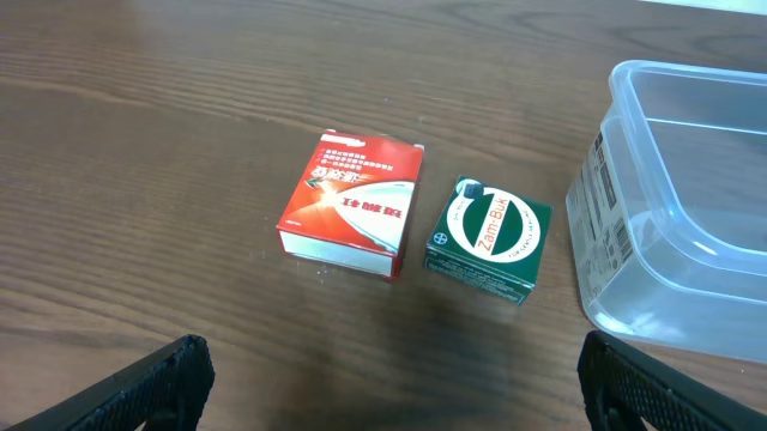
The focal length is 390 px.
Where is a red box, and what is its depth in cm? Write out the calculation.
Pixel: (344, 217)
Opposite edges: (296, 188), (408, 213)
Size in pixels = √((408 - 296)² + (213 - 188)²) = 115 px
Real size ≈ 6.9 cm
Depth = focal length × real size / size in pixels = 390 × 6.9 / 115 = 23.4 cm
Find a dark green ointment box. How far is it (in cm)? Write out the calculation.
Pixel: (488, 235)
Opposite edges: (438, 221), (540, 257)
Size in pixels = √((540 - 438)² + (257 - 221)²) = 108 px
Real size ≈ 6.1 cm
Depth = focal length × real size / size in pixels = 390 × 6.1 / 108 = 22.0 cm
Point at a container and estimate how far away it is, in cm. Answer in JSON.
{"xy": [666, 195], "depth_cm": 15.3}
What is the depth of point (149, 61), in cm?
36.3
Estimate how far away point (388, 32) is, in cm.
41.5
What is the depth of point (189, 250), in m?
0.24
